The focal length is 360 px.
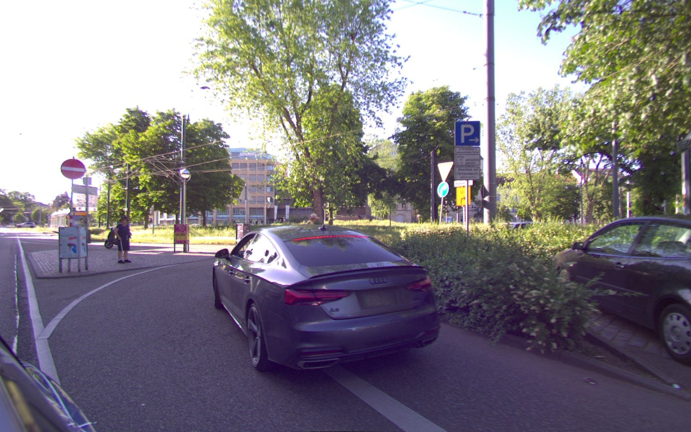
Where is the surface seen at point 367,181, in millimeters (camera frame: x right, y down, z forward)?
(2811, -3197, 36034)

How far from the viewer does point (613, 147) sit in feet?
109

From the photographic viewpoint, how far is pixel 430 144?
109ft

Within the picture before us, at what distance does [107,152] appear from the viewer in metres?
49.3

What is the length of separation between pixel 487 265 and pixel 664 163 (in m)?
34.7

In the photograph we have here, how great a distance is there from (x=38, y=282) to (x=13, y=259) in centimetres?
858

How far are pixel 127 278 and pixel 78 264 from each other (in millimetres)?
4365

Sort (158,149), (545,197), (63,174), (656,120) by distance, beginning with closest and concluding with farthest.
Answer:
(656,120) < (63,174) < (158,149) < (545,197)

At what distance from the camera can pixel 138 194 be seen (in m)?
44.9

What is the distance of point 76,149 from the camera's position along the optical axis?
48.0 metres

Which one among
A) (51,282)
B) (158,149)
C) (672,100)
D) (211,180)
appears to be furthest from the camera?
(211,180)

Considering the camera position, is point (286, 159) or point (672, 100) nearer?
point (672, 100)

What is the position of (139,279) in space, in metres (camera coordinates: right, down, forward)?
(-5.03, 1.58, 9.00)

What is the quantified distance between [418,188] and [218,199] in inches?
916

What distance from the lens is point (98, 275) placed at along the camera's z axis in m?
9.89

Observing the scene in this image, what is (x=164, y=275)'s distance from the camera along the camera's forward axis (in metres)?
9.84

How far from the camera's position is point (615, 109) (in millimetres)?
8038

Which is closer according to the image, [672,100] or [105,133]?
[672,100]

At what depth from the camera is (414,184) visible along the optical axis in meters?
33.7

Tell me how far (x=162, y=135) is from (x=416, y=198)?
2640 centimetres

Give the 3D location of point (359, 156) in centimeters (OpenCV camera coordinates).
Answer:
(197, -574, 3649)

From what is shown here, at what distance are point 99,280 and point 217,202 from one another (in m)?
34.3

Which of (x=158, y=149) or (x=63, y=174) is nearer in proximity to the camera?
(x=63, y=174)
